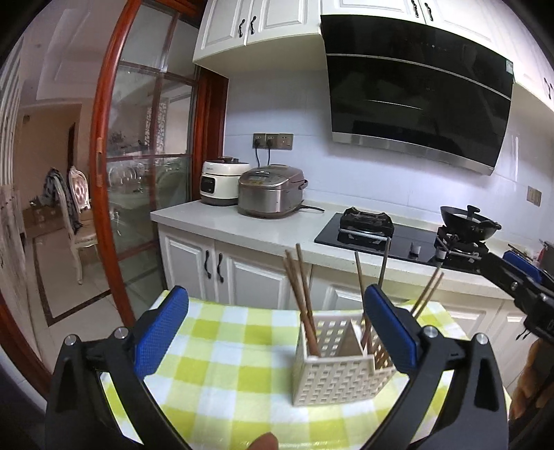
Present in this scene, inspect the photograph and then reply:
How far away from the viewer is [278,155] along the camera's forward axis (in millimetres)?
1201

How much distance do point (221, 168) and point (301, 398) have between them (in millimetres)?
1003

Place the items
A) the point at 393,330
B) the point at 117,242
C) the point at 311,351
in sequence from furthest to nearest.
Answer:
the point at 117,242 > the point at 311,351 > the point at 393,330

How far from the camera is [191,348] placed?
34.8 centimetres

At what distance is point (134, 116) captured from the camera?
0.815 m

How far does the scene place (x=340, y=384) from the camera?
220mm

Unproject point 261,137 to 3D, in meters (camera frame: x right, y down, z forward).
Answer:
(-0.087, -0.543, 1.211)

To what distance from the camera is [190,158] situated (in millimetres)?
1276

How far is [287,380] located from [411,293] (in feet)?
1.486

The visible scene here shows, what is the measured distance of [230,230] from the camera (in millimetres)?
752

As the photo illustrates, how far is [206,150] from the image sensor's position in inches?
51.84

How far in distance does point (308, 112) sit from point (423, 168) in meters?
0.693

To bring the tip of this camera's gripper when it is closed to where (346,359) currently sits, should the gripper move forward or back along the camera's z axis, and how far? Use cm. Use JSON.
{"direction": "forward", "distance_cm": 6.6}

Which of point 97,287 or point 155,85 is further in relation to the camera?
point 97,287

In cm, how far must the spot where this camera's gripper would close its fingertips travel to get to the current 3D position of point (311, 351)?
18.6

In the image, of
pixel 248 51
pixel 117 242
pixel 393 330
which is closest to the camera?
pixel 393 330

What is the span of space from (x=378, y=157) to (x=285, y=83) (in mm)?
684

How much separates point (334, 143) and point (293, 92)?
396mm

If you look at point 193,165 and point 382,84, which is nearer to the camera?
point 382,84

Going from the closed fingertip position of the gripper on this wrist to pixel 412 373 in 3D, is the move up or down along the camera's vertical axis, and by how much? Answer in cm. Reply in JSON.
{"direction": "down", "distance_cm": 2.0}

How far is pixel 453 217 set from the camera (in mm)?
619

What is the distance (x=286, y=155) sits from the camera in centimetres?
118.2

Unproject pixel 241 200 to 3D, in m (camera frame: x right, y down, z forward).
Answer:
(-0.156, -0.122, 0.934)

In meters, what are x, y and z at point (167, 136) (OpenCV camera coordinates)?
(-0.647, -0.545, 1.068)

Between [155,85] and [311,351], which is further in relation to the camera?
[155,85]

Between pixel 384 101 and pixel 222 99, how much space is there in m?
1.014

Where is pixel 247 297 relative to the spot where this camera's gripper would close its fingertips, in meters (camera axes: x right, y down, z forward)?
(-0.112, 0.237, 0.675)
